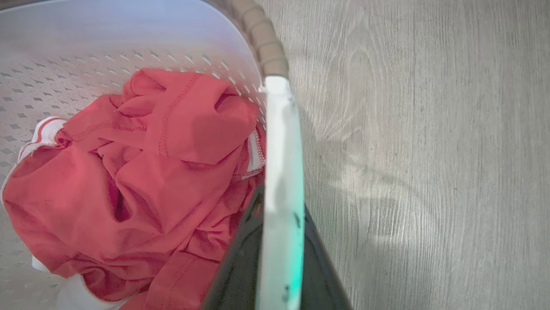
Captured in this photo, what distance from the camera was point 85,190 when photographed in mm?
162

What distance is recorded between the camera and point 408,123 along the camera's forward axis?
0.27 metres

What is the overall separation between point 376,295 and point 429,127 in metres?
0.22

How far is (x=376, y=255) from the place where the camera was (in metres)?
0.26

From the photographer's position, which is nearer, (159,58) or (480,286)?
(159,58)

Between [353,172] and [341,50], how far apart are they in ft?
0.56

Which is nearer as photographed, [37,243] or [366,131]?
[37,243]

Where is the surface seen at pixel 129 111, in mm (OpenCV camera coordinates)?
(-108, -32, 159)

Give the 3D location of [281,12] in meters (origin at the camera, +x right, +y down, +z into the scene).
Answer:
(0.012, -0.210, 0.313)

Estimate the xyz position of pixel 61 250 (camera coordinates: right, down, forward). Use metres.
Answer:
(-0.182, 0.083, 0.173)

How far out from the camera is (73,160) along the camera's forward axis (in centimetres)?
17.3

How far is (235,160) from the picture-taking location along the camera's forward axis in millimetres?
154

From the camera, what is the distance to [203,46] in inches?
5.19

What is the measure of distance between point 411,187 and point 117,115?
32.0 centimetres

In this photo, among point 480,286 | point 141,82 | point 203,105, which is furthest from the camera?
point 480,286

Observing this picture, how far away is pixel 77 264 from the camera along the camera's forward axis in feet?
0.56

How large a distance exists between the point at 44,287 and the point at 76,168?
0.372 ft

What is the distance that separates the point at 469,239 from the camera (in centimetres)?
24.4

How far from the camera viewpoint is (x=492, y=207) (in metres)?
0.24

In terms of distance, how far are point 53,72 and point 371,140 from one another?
32.9cm

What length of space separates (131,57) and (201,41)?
63mm

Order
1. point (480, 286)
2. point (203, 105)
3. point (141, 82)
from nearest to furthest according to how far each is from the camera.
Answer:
point (203, 105) < point (141, 82) < point (480, 286)

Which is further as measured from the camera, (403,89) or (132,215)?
(403,89)
